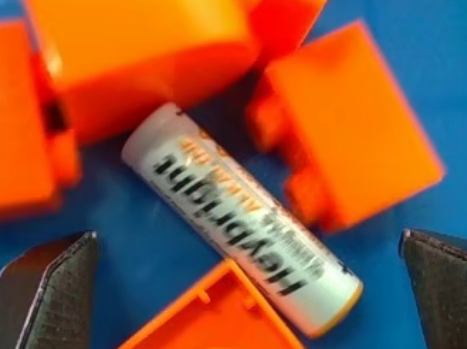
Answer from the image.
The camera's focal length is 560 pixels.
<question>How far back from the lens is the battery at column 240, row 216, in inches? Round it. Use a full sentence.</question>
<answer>Along the camera's viewing axis, the battery at column 240, row 216 is 4 inches out.</answer>
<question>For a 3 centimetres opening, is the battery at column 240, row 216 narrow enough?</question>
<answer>Yep.</answer>
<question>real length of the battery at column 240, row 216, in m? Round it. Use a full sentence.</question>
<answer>In the real world, the longest dimension of the battery at column 240, row 216 is about 0.05 metres.</answer>
